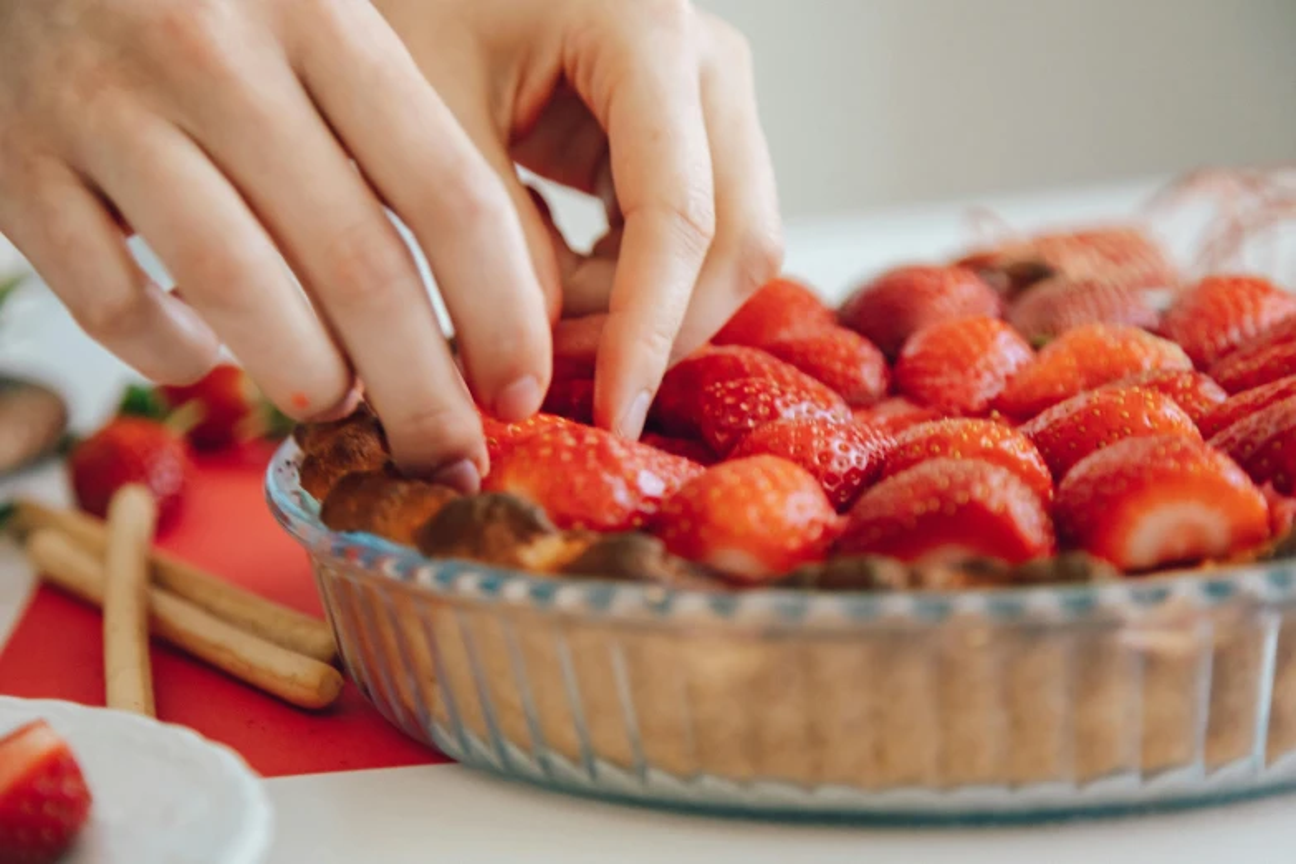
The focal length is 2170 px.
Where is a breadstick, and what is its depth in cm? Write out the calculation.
Position in the image: (197, 586)
Edges: (19, 504), (336, 652)
Size in the image = √((336 - 19)² + (652 - 504)²) = 350 px
Physical size ≈ 8.0 cm
Distance = focal length · physical size / size in the image = 2170 · 8.0 / 350 = 49.6 cm
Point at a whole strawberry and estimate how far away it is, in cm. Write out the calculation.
Position in the image: (750, 518)
Edges: (654, 523), (838, 517)
Size in the image = √((838 - 654)² + (523 - 517)²) = 184 px
Physical size ≈ 3.3 cm
Distance = focal length · physical size / size in the image = 2170 · 3.3 / 184 = 38.9 cm
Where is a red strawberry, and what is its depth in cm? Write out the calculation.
Position in the image: (590, 477)
Edges: (490, 469), (699, 472)
Size in the image = √((699 - 490)² + (472 - 469)²) = 209 px
Physical size ≈ 4.0 cm
Distance = focal length · physical size / size in the image = 2170 · 4.0 / 209 = 41.5 cm
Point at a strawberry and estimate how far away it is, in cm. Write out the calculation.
Position in the image: (950, 515)
Edges: (846, 518), (1046, 513)
Size in the image = √((1046 - 846)² + (518 - 513)²) = 200 px
Physical size ≈ 3.5 cm
Distance = focal length · physical size / size in the image = 2170 · 3.5 / 200 = 38.0 cm
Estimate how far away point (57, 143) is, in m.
0.38
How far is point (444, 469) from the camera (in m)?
0.42
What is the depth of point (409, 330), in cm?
39.1
